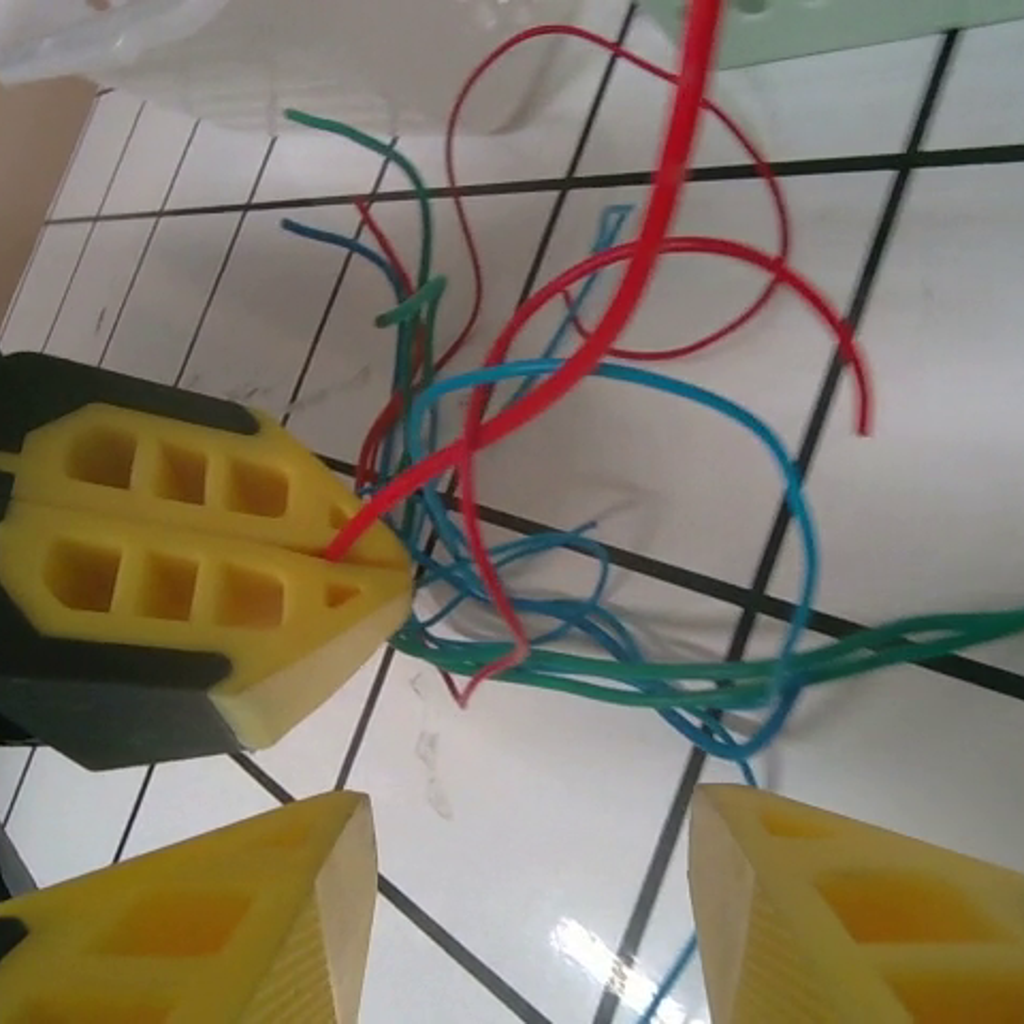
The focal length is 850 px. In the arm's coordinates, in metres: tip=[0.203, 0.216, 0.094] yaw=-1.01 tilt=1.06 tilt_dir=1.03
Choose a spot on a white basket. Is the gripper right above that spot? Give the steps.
White basket: at (382, 65)
Where the gripper would land: (821, 854)
Error right in the picture ≈ -0.063 m
Error up in the picture ≈ 0.201 m
Picture right, in the arm's axes = (cos(yaw), sin(yaw)) = (cos(-1.01), sin(-1.01)) = (0.532, -0.847)
Picture up, in the arm's axes = (-sin(yaw), cos(yaw)) = (0.847, 0.532)
Move = error right × picture right + error up × picture up = -0.063 × (0.532, -0.847) + 0.201 × (0.847, 0.532) = (0.137, 0.160) m
New position = tip + move = (0.203, 0.216) + (0.137, 0.160) = (0.340, 0.376) m
Length of the move = √(0.137² + 0.160²) = 0.211 m
Lined up (within 0.02 m)? 0.211 ≥ 0.02, so no
